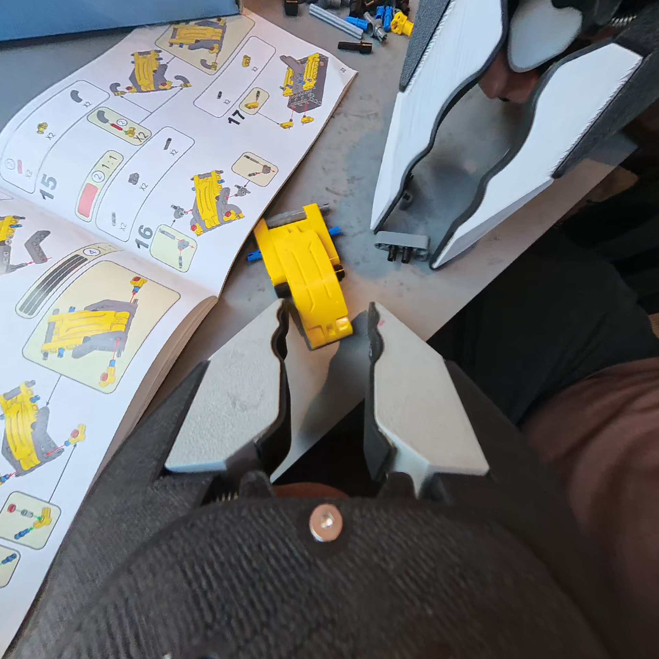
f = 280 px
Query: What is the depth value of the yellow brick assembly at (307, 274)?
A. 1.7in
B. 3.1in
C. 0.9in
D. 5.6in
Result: D.
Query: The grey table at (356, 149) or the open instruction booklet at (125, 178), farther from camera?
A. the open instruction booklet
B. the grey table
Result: B.
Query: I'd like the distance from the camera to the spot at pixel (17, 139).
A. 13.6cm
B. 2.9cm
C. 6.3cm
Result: A.
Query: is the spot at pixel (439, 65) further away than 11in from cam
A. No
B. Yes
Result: A.
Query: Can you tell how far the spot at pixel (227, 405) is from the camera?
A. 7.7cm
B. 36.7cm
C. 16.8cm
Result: A.
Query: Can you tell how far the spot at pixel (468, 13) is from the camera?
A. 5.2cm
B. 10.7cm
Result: B.
